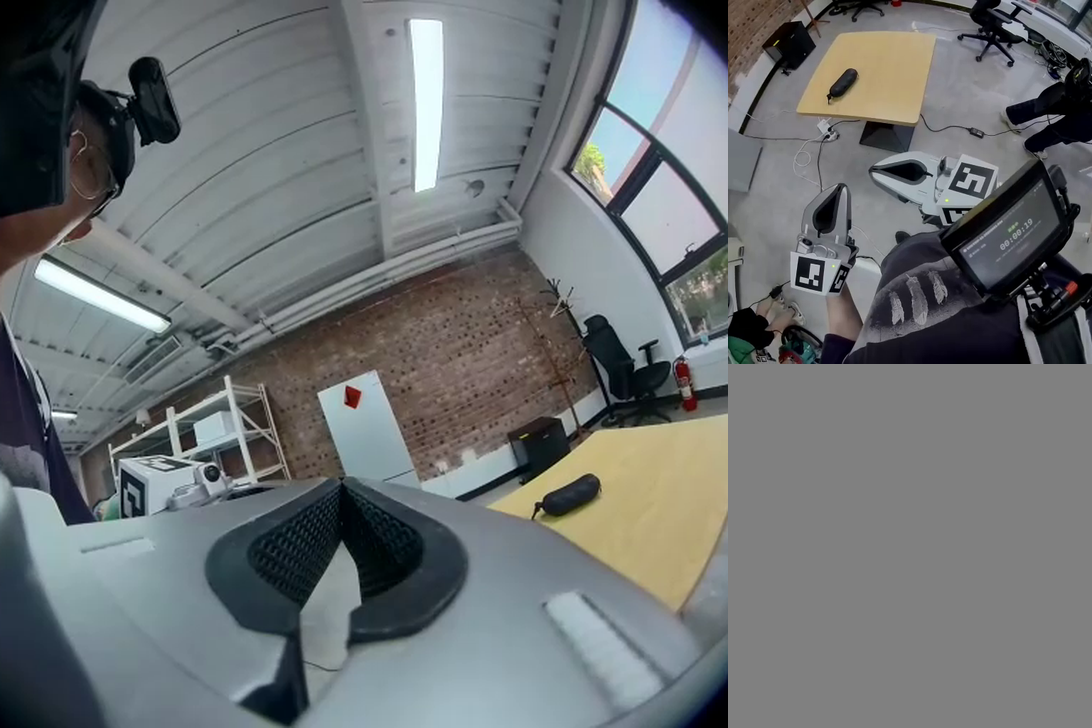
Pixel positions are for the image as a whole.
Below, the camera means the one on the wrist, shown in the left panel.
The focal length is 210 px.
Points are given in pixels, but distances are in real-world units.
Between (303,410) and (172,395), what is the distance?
2.19 meters

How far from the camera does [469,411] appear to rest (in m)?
2.12

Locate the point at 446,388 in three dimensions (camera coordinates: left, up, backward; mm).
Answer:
(-888, -263, -2204)

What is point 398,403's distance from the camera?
223.9cm

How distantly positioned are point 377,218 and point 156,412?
4067mm

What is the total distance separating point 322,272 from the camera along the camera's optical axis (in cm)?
231.8

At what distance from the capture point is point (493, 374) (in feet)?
7.11

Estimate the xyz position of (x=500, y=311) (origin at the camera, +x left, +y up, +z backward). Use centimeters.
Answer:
(-161.9, 61.3, -230.1)

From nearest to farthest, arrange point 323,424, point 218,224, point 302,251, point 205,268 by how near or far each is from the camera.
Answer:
point 218,224
point 205,268
point 302,251
point 323,424

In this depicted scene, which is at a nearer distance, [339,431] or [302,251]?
[339,431]

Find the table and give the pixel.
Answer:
(663, 520)

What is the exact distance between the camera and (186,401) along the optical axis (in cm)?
241.9

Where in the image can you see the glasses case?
[567, 493]

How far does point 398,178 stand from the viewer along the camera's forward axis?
5.083 feet

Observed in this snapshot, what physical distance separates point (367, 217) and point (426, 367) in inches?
65.47

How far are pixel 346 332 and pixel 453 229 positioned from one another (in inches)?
76.64

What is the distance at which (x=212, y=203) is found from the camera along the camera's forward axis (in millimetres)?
1085

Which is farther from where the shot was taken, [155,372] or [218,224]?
[155,372]

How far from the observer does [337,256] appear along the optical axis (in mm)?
2195
